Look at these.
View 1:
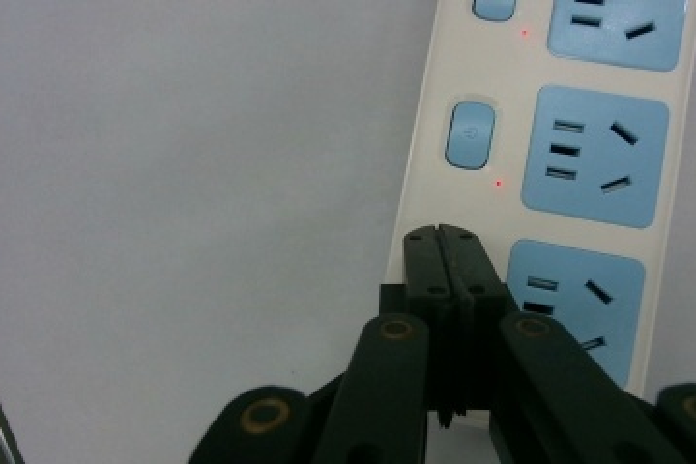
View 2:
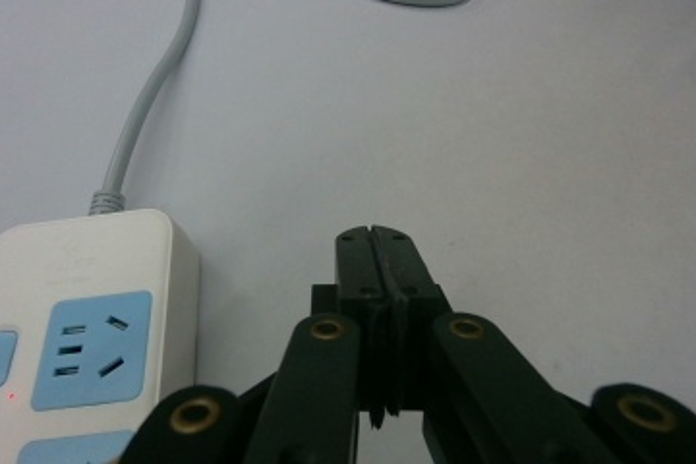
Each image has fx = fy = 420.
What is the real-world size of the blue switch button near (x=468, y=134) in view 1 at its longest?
approximately 0.7 inches

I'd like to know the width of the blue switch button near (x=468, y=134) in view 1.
approximately 0.4 inches

